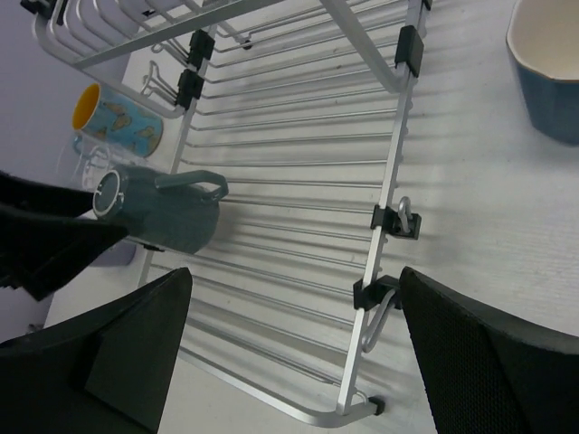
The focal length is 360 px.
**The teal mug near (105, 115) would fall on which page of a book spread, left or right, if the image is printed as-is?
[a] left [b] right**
a

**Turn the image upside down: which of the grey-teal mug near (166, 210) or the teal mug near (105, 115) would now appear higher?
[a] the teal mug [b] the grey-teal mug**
b

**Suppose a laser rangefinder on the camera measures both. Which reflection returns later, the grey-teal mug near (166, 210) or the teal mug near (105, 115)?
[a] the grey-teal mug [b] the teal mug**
b

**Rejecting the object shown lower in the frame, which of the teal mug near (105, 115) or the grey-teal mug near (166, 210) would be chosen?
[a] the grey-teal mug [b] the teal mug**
b

